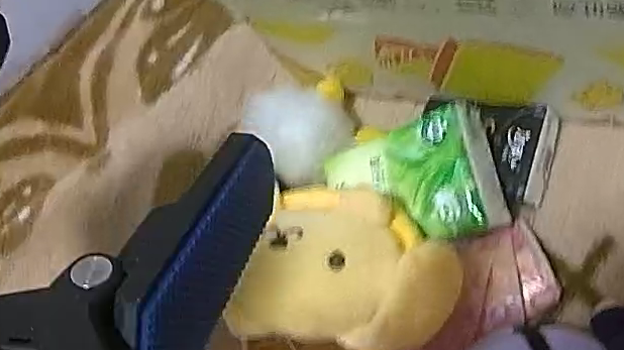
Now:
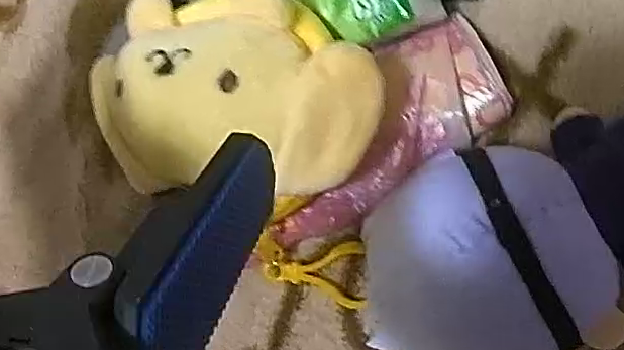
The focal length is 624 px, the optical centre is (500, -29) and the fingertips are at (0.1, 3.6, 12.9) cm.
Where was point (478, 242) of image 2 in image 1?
out of view
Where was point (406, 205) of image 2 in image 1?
out of view
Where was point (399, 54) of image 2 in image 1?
[471, 250]
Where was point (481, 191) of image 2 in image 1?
out of view
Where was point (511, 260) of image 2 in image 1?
out of view
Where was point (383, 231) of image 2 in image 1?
out of view
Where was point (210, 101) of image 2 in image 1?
[319, 274]
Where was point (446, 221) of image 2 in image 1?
out of view
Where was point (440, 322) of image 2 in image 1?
out of view
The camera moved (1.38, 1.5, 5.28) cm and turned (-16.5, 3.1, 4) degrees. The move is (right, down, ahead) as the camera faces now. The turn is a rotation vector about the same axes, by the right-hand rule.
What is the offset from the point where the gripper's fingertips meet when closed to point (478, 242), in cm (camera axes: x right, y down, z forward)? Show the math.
Same point in image 1: out of view, so can't triangulate
Depth ≈ 14.5 cm
Right of the camera ≈ -0.5 cm
Down from the camera ≈ 6.8 cm
From the fingertips = (right, down, depth) − fingertips = (-0.5, 6.8, 14.5) − (0.1, 3.6, 12.9) = (-0.6, 3.2, 1.6) cm
If I closed now, would that point be between the fingertips? no
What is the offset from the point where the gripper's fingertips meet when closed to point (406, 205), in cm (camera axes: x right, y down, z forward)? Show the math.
Same point in image 1: out of view, so can't triangulate
Depth ≈ 15.9 cm
Right of the camera ≈ -2.5 cm
Down from the camera ≈ 6.3 cm
From the fingertips = (right, down, depth) − fingertips = (-2.5, 6.3, 15.9) − (0.1, 3.6, 12.9) = (-2.6, 2.7, 3.0) cm
If I closed now, would that point be between the fingertips? no
